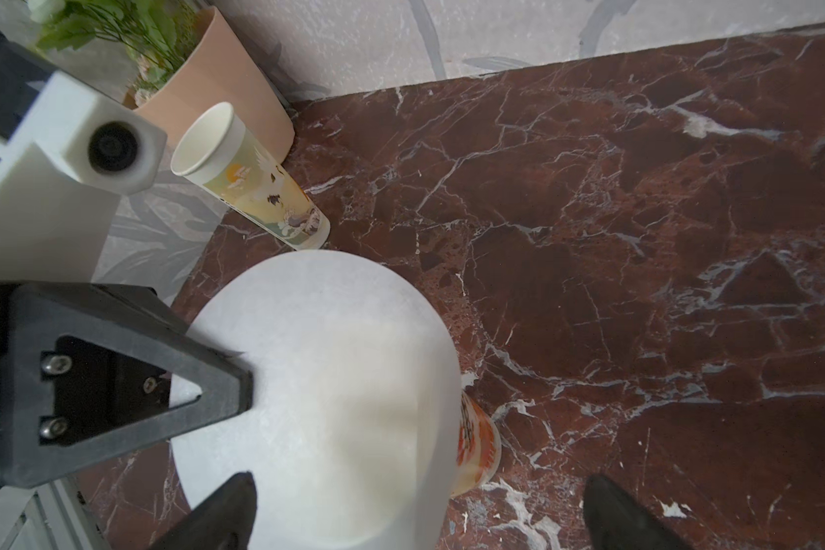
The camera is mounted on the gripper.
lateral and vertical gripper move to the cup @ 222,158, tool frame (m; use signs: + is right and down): (-0.194, -0.056)
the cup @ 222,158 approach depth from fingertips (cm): 28.6
